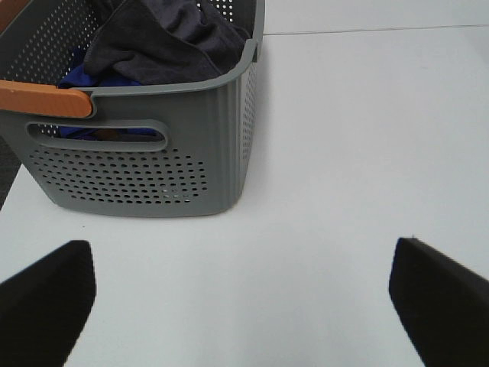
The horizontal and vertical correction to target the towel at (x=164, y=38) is 9.1 cm to the left and 5.4 cm up.
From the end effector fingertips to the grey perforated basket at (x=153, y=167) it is 25.5 cm.
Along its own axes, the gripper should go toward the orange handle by 14.6 cm to the left and 1.7 cm up.
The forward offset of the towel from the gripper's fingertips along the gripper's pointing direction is 39.4 cm.
